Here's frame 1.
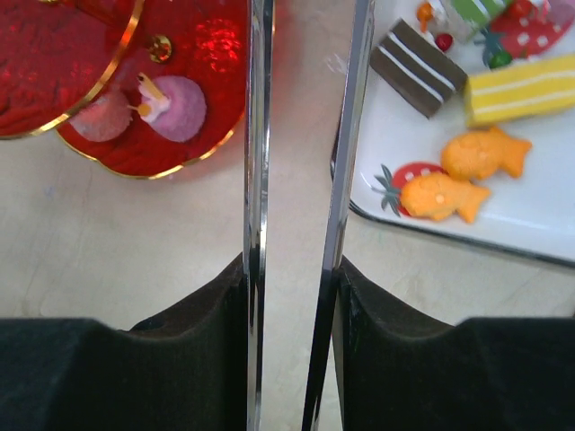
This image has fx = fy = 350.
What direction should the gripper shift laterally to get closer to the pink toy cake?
left
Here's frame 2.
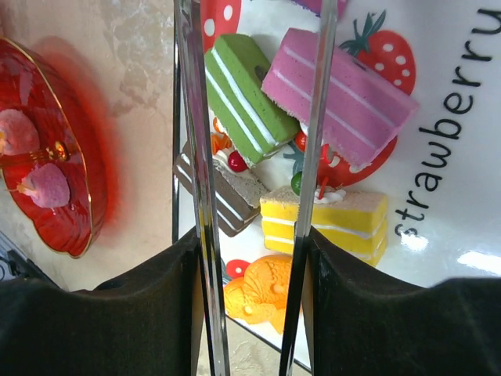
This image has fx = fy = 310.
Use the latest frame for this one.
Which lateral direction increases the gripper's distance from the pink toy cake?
right
